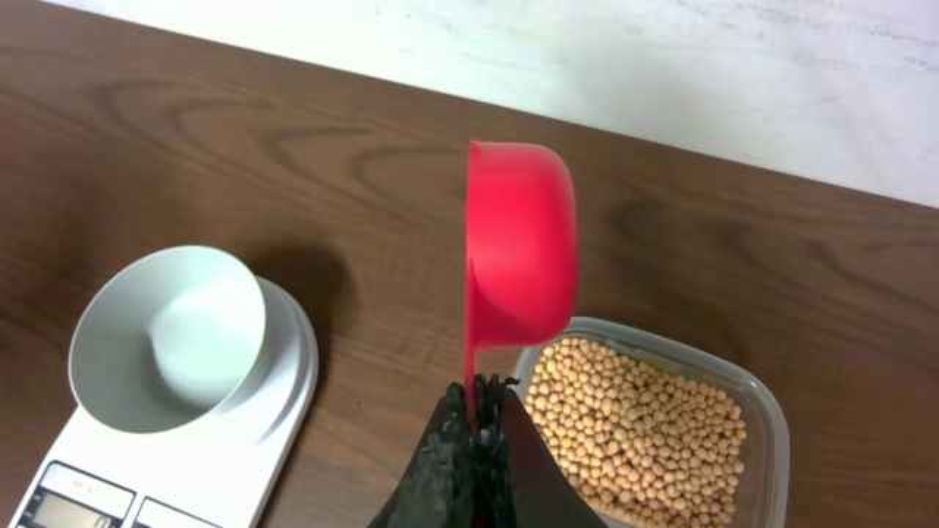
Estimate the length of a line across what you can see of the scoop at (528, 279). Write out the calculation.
Real size ≈ 2.4 cm
Endpoints: (466, 279), (575, 280)
Apparent size = √((575 − 466)² + (280 − 279)²) = 109 px
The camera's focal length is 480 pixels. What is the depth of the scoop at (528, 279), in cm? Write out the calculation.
Distance from the camera = focal length × real size / apparent size = 480 × 2.4 / 109 = 10.6 cm
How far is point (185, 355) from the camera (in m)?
0.332
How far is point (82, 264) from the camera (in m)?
0.407
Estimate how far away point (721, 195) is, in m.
0.433
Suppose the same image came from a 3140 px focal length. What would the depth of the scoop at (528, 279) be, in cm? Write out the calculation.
Distance from the camera = focal length × real size / apparent size = 3140 × 2.4 / 109 = 69.1 cm
